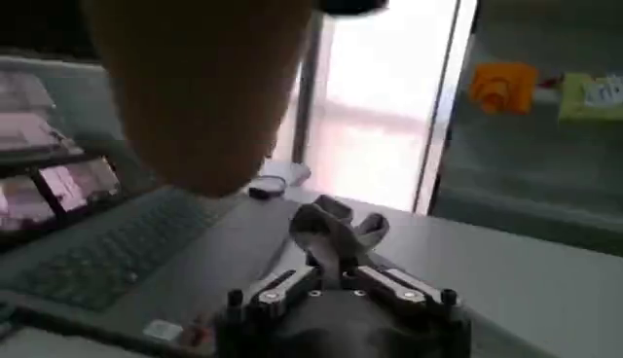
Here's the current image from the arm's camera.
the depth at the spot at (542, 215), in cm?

About 104.2 cm from the camera.

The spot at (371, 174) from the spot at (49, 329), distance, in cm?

It's about 163.1 cm.

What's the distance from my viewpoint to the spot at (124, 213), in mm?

Looks like 437 mm.

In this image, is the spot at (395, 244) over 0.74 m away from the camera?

no

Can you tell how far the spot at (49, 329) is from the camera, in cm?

Its depth is about 24.9 cm.

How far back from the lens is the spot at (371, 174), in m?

Estimated at 1.783 m.

